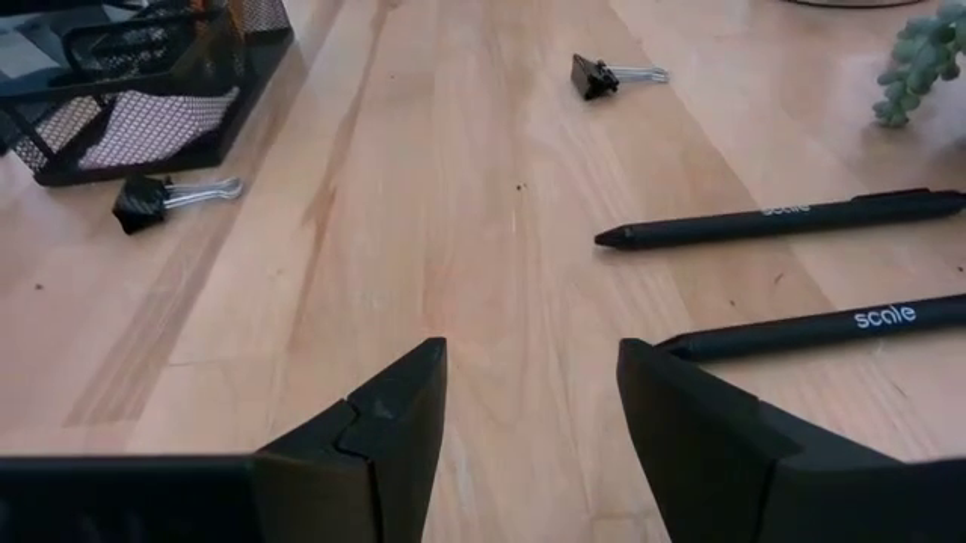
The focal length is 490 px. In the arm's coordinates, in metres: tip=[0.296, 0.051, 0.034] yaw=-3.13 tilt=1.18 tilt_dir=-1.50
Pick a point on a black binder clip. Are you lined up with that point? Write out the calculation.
Black binder clip: at (598, 77)
Spot straight below the gripper: (542, 449)
Error right in the image ~ 0.051 m
Error up in the image ~ 0.217 m
Image right, in the arm's axes = (cos(yaw), sin(yaw)) = (cos(-3.13), sin(-3.13)) = (-1.000, -0.012)
Image up, in the arm's axes = (-sin(yaw), cos(yaw)) = (0.012, -1.000)
Move = error right * image right + error up * image up = 0.051 * (-1.000, -0.012) + 0.217 * (0.012, -1.000) = (-0.048, -0.218) m
New position = tip + move = (0.296, 0.051) + (-0.048, -0.218) = (0.248, -0.167) m
Length of the move = sqrt((-0.048)**2 + (-0.218)**2) = 0.223 m
Lined up (within 0.02 m)? 0.223 >= 0.02, so no
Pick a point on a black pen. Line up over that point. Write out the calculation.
Black pen: at (903, 205)
Spot straight below the gripper: (542, 449)
Error right in the image ~ 0.146 m
Error up in the image ~ 0.088 m
Image right, in the arm's axes = (cos(yaw), sin(yaw)) = (cos(-3.13), sin(-3.13)) = (-1.000, -0.012)
Image up, in the arm's axes = (-sin(yaw), cos(yaw)) = (0.012, -1.000)
Move = error right * image right + error up * image up = 0.146 * (-1.000, -0.012) + 0.088 * (0.012, -1.000) = (-0.145, -0.090) m
New position = tip + move = (0.296, 0.051) + (-0.145, -0.090) = (0.151, -0.039) m
Length of the move = sqrt((-0.145)**2 + (-0.090)**2) = 0.171 m
Already lined up (within 0.02 m)? 0.171 >= 0.02, so no
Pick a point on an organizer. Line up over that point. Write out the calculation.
Organizer: at (136, 112)
Spot straight below the gripper: (542, 449)
Error right in the image ~ -0.230 m
Error up in the image ~ 0.216 m
Image right, in the arm's axes = (cos(yaw), sin(yaw)) = (cos(-3.13), sin(-3.13)) = (-1.000, -0.012)
Image up, in the arm's axes = (-sin(yaw), cos(yaw)) = (0.012, -1.000)
Move = error right * image right + error up * image up = -0.230 * (-1.000, -0.012) + 0.216 * (0.012, -1.000) = (0.233, -0.213) m
New position = tip + move = (0.296, 0.051) + (0.233, -0.213) = (0.529, -0.162) m
Length of the move = sqrt(0.233**2 + (-0.213)**2) = 0.316 m
Already lined up (within 0.02 m)? 0.316 >= 0.02, so no
